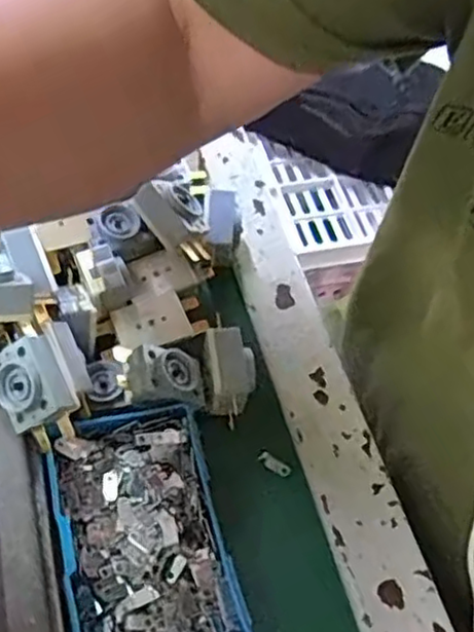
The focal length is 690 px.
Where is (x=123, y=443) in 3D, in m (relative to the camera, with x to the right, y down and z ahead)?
(-0.054, 0.061, 0.322)

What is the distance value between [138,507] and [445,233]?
7.40 inches

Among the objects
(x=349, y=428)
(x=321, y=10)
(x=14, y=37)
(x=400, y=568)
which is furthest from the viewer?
(x=349, y=428)

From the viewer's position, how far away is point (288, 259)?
41.6 centimetres

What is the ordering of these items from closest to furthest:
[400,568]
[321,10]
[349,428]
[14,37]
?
1. [14,37]
2. [321,10]
3. [400,568]
4. [349,428]

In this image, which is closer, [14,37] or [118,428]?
[14,37]

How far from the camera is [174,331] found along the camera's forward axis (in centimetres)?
36.1

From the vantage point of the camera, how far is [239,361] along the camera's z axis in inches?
13.83

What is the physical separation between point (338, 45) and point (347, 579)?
229mm

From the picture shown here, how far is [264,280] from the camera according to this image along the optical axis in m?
0.406

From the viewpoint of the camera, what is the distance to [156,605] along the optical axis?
0.287 meters

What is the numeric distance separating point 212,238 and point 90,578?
18.9 cm

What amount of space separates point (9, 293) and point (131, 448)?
92mm

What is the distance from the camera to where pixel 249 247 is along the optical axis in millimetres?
417

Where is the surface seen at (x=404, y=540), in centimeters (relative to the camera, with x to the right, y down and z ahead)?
(7.7, 10.5, 32.7)

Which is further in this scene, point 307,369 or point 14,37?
point 307,369

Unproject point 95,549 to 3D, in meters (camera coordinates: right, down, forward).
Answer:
(-0.063, 0.104, 0.298)

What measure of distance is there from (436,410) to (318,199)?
46.3cm

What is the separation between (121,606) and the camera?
28.5cm

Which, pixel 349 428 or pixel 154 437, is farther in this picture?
pixel 349 428

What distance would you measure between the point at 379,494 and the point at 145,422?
0.119 meters

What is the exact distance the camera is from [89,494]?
31.1 cm

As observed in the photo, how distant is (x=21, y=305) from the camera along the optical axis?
0.988 feet
